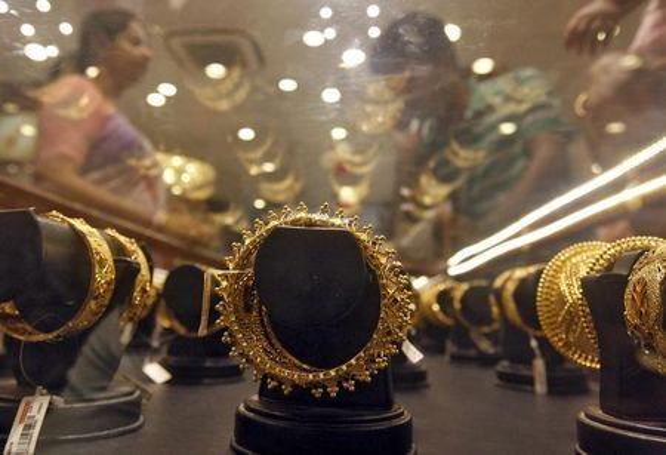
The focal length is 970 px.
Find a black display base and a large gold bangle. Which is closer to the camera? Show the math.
Black display base: at (554, 378), depth ≈ 64.9 cm
Large gold bangle: at (259, 326), depth ≈ 46.7 cm
Comparison: 46.7 < 64.9
Closer: large gold bangle
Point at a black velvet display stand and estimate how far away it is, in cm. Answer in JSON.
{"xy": [526, 354], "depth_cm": 68.1}
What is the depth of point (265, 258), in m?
0.449
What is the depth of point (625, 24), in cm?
62.7
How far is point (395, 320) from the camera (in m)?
0.457
